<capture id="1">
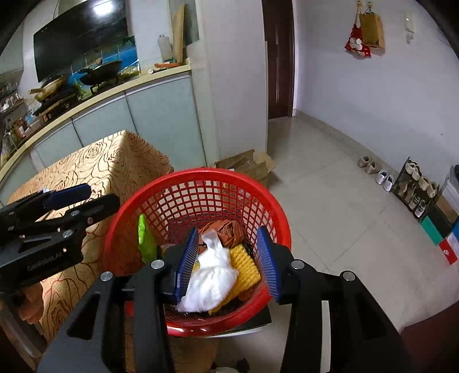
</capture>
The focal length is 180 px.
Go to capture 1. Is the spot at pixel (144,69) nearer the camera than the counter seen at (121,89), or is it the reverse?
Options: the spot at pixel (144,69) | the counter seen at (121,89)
the counter seen at (121,89)
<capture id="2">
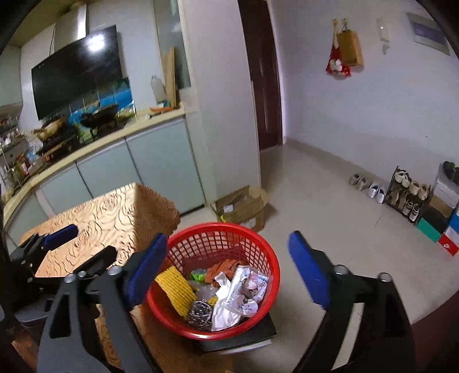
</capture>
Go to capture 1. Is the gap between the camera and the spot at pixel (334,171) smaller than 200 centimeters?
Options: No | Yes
Yes
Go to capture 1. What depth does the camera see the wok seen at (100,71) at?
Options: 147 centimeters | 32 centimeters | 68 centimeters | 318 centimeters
68 centimeters
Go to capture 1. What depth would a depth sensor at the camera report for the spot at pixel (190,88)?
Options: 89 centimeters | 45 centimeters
89 centimeters
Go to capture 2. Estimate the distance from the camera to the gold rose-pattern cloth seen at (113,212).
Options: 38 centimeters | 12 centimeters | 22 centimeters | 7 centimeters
38 centimeters
